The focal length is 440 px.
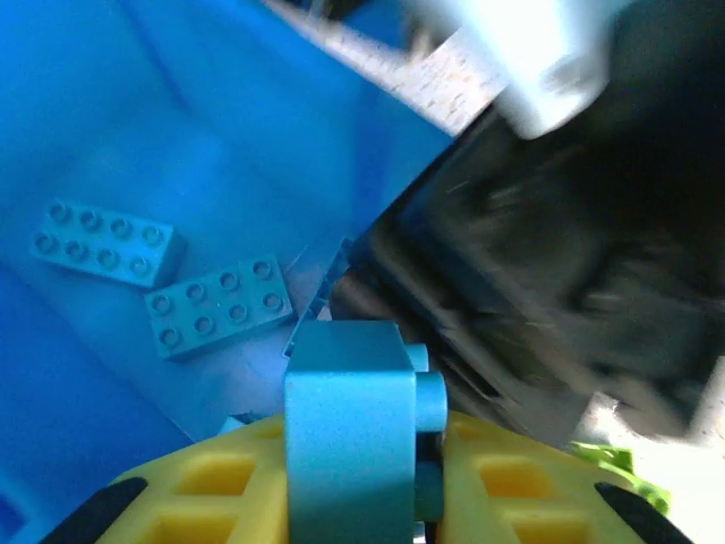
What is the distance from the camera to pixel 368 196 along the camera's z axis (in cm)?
18.0

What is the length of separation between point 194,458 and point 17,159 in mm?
235

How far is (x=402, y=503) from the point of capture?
6.6 centimetres

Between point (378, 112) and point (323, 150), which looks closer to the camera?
point (378, 112)

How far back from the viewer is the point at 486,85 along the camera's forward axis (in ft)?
0.870

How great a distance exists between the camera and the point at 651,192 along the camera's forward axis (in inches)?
2.65

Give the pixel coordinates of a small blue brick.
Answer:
(347,391)

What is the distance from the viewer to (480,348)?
0.268 feet

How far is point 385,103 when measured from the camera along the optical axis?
0.127 metres

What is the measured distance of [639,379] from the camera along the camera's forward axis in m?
0.070

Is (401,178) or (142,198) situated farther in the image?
(142,198)

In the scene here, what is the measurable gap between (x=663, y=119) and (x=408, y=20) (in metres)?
0.050

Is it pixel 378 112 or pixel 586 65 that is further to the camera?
pixel 378 112

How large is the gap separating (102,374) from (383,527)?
18.0cm

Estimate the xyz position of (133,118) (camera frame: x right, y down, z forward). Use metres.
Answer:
(-0.131, -0.087, 0.249)

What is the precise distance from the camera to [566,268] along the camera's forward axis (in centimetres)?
7.0

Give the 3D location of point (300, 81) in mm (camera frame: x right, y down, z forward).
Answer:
(-20, -63, 145)

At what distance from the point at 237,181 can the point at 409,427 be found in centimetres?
20.3
